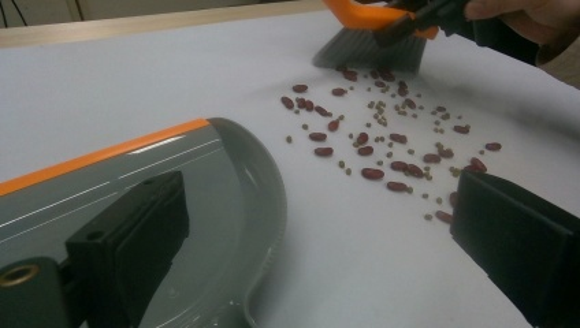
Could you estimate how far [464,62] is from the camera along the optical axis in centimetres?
45.3

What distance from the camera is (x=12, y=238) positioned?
0.493 ft

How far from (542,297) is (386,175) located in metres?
0.178

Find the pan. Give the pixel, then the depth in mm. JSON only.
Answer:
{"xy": [205, 178], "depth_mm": 203}

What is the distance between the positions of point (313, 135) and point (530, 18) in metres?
0.246

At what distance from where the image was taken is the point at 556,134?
1.108 feet

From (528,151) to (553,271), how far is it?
309mm

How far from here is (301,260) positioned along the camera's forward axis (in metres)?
0.174

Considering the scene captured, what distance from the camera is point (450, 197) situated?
23.2 cm

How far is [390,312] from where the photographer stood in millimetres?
161

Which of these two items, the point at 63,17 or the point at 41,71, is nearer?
the point at 41,71

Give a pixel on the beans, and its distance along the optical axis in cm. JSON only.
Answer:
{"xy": [398, 138], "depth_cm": 27.2}

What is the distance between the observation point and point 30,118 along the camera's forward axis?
216 mm

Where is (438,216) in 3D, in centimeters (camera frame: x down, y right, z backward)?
(3.8, 10.8, -21.6)

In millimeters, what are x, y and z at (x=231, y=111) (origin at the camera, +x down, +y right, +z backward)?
(-47, -52, -264)

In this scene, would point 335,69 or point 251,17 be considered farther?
point 251,17

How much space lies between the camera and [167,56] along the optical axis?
312mm

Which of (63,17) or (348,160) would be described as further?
(63,17)

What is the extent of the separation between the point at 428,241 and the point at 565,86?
1.496 feet
